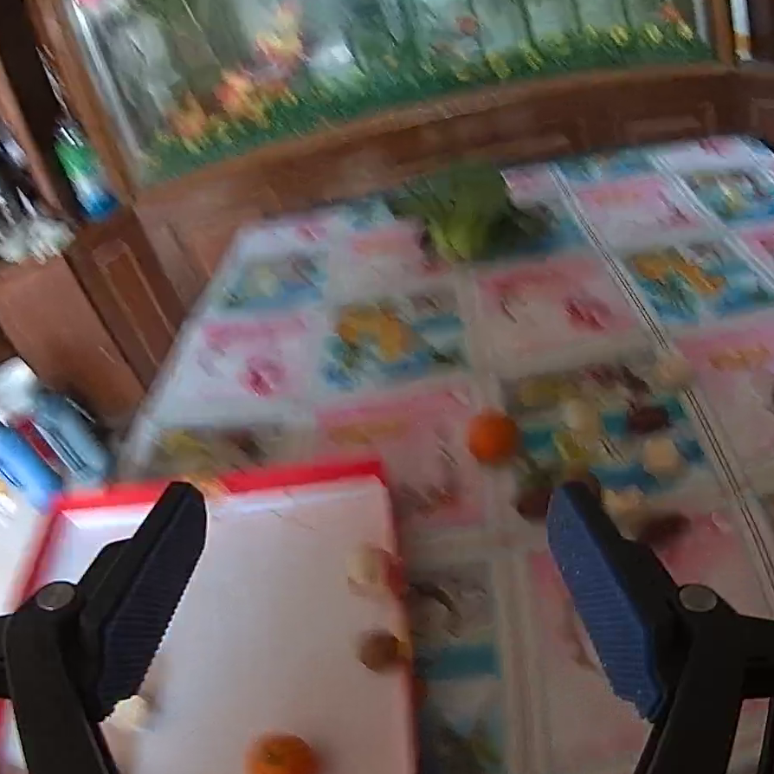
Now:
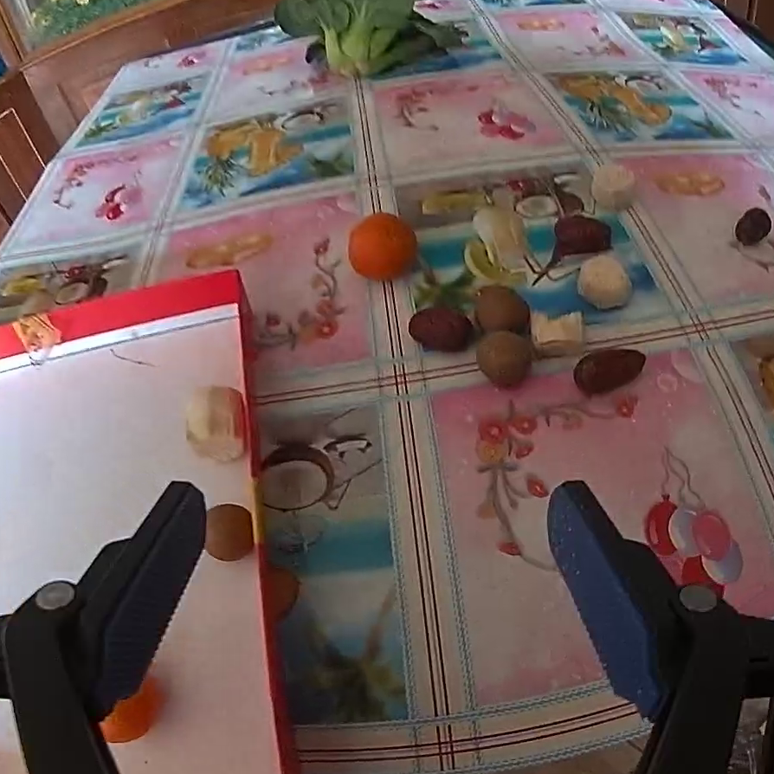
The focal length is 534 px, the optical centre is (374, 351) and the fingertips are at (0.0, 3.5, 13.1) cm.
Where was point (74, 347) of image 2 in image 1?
[242, 506]
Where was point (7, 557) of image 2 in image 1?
[189, 667]
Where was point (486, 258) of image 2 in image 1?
[571, 442]
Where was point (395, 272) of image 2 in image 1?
[502, 458]
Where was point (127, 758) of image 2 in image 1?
out of view
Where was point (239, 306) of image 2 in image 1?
[387, 488]
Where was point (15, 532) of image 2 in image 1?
[197, 647]
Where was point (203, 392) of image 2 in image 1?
[360, 550]
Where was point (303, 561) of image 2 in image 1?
[431, 670]
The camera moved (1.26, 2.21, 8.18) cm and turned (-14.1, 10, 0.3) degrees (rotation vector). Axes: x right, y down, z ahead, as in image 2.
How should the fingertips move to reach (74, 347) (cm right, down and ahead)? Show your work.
Same point in image 1: (242, 506)
Lens distortion: too large to triangulate
Depth ≈ 25.3 cm
Right of the camera ≈ -16.1 cm
Down from the camera ≈ -0.2 cm
From the fingertips = (right, down, depth) - fingertips = (-16.1, -0.2, 25.3) - (0.0, 3.5, 13.1) = (-16.1, -3.7, 12.2) cm
Between the fingers? no
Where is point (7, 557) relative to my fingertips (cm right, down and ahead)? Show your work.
Same point in image 1: (189, 667)
Lens distortion: too large to triangulate
Depth ≈ 18.2 cm
Right of the camera ≈ -16.3 cm
Down from the camera ≈ 9.1 cm
From the fingertips = (right, down, depth) - fingertips = (-16.3, 9.1, 18.2) - (0.0, 3.5, 13.1) = (-16.3, 5.6, 5.1) cm
Between the fingers? no
